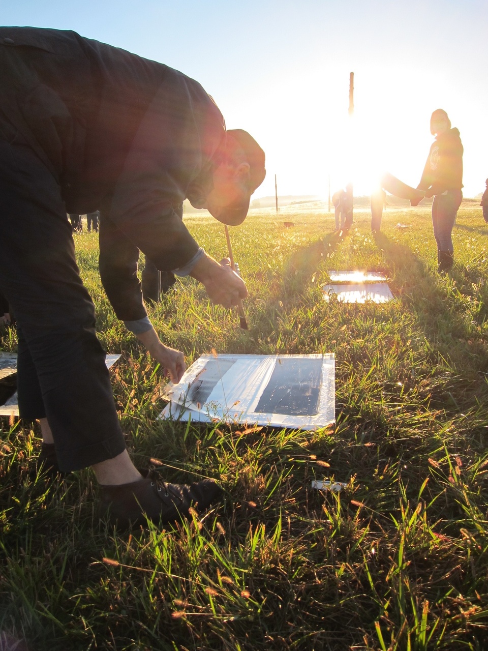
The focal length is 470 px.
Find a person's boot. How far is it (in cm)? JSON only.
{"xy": [155, 501], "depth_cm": 98.9}
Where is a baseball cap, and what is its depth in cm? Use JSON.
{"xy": [254, 177], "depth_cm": 139.9}
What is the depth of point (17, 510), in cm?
103.5
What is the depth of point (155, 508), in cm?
98.5
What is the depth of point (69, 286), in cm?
92.0
